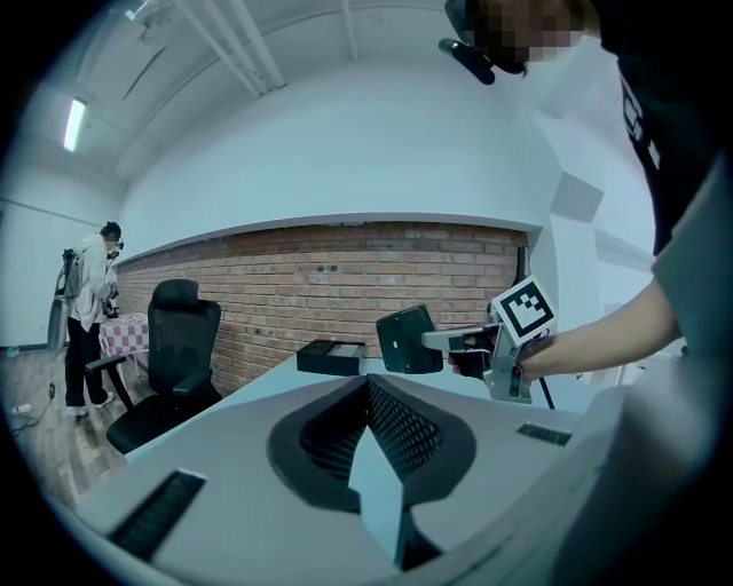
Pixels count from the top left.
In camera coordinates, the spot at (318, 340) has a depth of 805 millimetres.
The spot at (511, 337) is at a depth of 166 millimetres.
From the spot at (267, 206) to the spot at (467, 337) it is 971 millimetres.
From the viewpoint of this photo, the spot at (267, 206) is 753 millimetres away.
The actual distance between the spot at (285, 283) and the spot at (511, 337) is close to 933 millimetres.
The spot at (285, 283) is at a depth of 871 millimetres.
